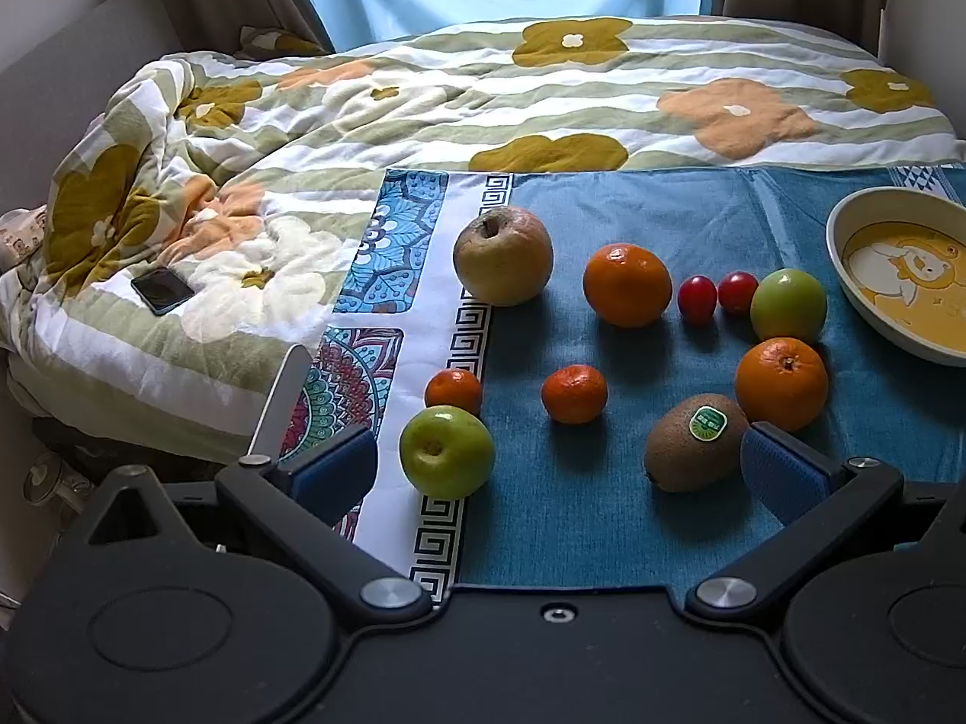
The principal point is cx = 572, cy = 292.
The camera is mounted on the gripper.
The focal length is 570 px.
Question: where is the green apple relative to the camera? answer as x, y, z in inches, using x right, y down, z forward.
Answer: (-2.4, 3.2, 11.6)

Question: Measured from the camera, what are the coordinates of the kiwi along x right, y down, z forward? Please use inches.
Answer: (2.9, 3.1, 11.7)

